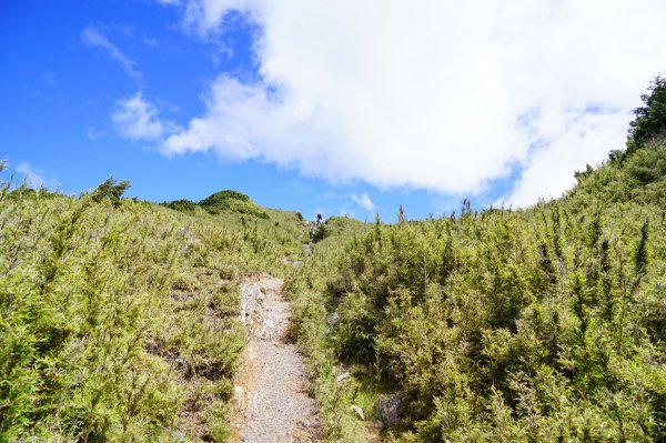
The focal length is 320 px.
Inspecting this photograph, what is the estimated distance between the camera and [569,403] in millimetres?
5727

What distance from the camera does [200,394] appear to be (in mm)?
9117

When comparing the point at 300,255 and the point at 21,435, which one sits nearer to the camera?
the point at 21,435

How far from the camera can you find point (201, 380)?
32.4ft

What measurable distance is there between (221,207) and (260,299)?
29194 millimetres

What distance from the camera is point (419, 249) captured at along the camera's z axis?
48.5ft

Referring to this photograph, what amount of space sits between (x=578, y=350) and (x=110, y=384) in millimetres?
9050

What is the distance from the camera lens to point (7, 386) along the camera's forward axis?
3963mm

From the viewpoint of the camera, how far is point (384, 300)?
1527cm

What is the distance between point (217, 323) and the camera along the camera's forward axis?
12.8 metres

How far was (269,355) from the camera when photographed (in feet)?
46.5

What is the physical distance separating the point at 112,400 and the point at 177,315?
540cm

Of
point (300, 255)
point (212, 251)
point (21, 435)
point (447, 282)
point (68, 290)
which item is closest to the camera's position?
point (21, 435)

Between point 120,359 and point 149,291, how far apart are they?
4627 millimetres

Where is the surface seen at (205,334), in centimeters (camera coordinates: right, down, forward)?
(-444, 395, 1105)

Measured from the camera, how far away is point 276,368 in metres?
13.4

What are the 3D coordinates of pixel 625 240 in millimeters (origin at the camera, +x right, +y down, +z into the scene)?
(9812, 633, 10617)

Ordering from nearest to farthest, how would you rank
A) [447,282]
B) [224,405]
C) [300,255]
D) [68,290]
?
[68,290] < [224,405] < [447,282] < [300,255]

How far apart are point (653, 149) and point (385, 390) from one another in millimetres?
27222

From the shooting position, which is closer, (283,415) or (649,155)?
(283,415)

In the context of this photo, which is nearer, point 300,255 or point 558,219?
point 558,219

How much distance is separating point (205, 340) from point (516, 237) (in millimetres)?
11749

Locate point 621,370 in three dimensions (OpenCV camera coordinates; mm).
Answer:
(4895, 2528, 5379)
